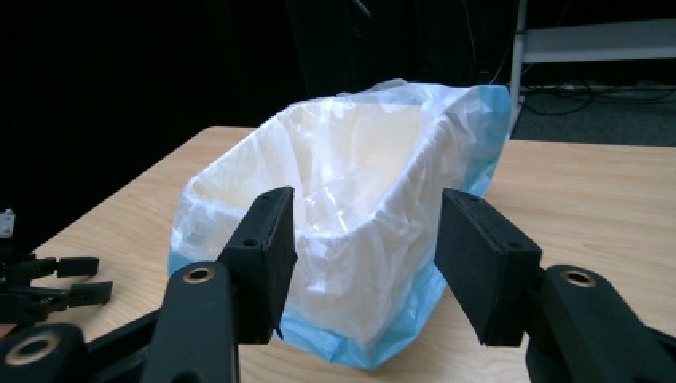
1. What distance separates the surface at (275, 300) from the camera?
0.079 m
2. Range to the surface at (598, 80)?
1.775 m
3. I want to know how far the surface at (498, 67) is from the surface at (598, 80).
0.496 m
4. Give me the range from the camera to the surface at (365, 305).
0.188 m
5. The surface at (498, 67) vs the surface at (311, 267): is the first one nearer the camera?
No
